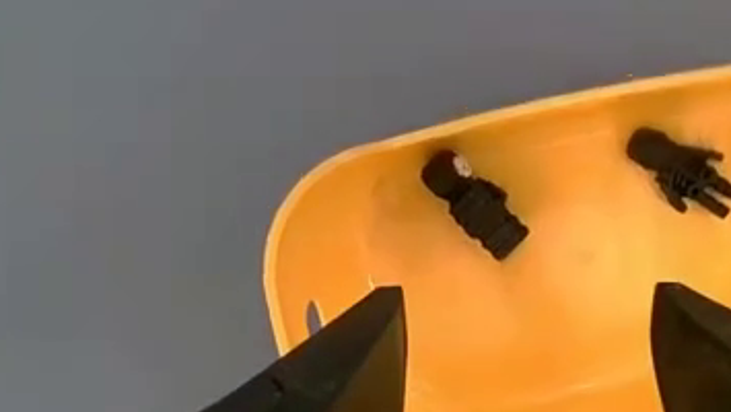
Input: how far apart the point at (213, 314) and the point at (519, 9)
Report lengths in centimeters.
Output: About 12.8 cm, straight-line.
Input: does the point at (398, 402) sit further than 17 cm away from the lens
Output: No
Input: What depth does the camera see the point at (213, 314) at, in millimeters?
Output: Maybe 214 mm.
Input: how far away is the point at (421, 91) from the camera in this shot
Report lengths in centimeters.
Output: The depth is 19.1 cm.
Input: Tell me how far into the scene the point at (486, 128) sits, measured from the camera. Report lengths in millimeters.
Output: About 186 mm from the camera.
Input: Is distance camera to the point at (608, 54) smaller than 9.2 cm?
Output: No
